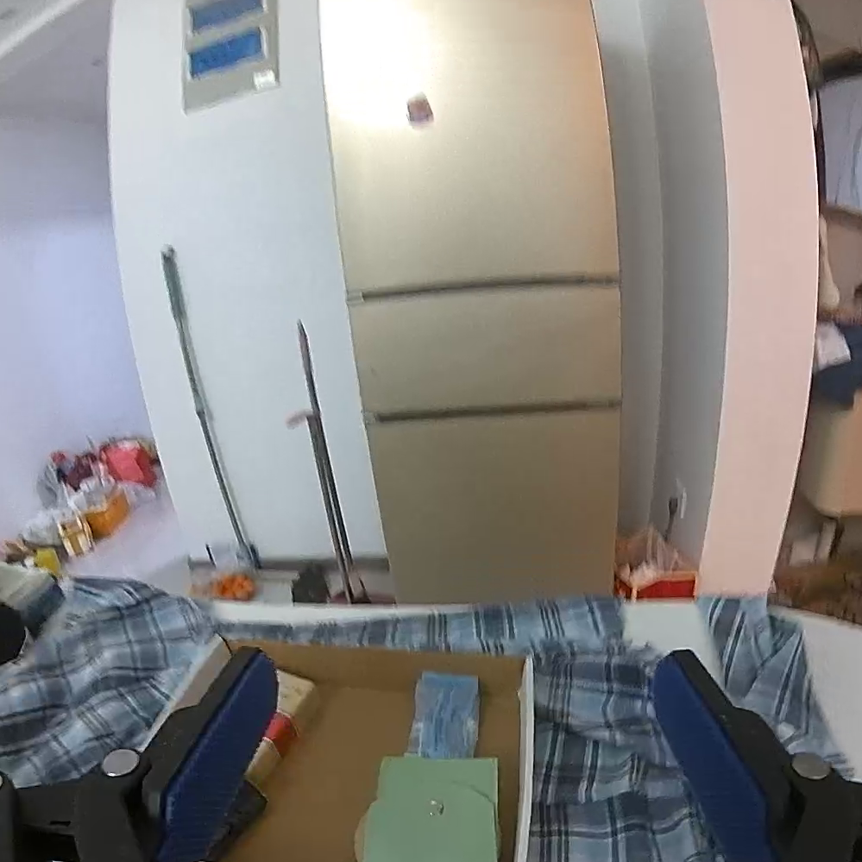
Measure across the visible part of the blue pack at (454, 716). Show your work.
True size ≈ 4.3 cm
Endpoints: (413, 713), (479, 719)
Size in the image = √((479 − 413)² + (719 − 713)²) = 66 px
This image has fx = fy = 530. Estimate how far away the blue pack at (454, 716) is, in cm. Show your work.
Depth = focal length × true size / size in the image = 530 × 4.3 / 66 = 34.5 cm
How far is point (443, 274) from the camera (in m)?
0.912
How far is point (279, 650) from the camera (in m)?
0.374
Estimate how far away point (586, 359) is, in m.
0.968
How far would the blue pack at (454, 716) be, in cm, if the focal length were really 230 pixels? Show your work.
Depth = focal length × true size / size in the image = 230 × 4.3 / 66 = 15.0 cm
